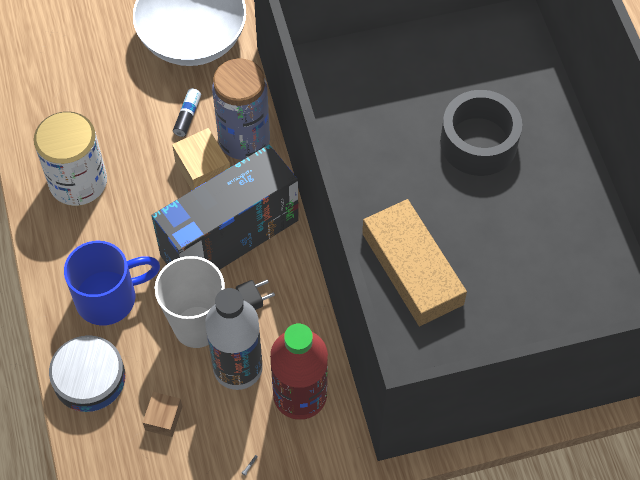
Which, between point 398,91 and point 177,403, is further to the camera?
point 398,91

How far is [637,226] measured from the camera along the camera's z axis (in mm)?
1643

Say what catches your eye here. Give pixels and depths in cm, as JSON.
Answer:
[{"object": "battery", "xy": [186, 112], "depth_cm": 172.5}, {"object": "jar", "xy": [241, 108], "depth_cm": 160.6}]

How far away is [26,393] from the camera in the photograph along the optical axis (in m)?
2.293

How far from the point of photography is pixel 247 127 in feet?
5.384

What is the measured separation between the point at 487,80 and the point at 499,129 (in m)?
0.078

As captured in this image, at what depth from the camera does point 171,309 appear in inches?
61.89

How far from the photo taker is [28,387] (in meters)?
2.298

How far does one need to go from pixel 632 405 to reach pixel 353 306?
14.63 inches

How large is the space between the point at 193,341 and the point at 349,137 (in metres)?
0.352

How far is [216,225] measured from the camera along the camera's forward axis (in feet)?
5.080

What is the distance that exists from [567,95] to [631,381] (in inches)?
17.01

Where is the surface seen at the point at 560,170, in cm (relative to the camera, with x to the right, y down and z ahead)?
(30.7, -8.9, 170.3)

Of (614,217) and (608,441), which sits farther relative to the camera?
(608,441)

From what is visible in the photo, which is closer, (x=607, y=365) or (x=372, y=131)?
(x=607, y=365)

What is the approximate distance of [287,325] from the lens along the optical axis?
5.258 feet

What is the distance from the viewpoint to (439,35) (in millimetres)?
1803

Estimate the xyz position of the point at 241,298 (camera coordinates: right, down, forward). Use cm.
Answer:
(-8.4, 6.2, 141.9)
